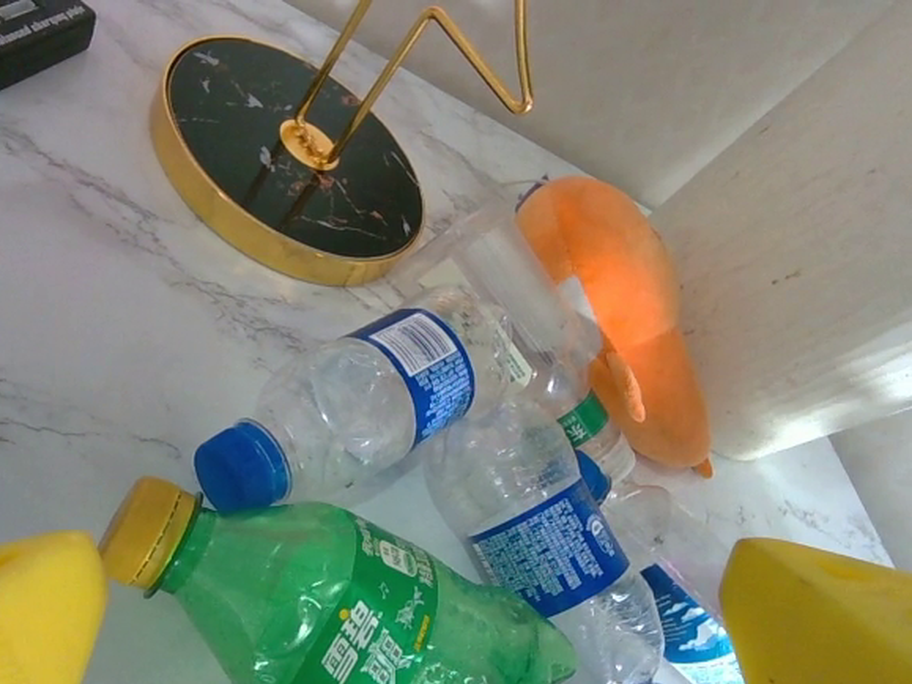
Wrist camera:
If the picture were flipped upside down, would the Pocari Sweat bottle seen at x=339, y=416 be above the green bottle seen at x=329, y=618?
Answer: no
In the camera image, does the yellow cap seen at x=147, y=528 fail to be on the gripper's left?
Answer: no
If the Pocari Sweat bottle seen at x=339, y=416 is dragged toward the yellow cap seen at x=147, y=528, which side of the Pocari Sweat bottle seen at x=339, y=416 trails, right or left?
Answer: right
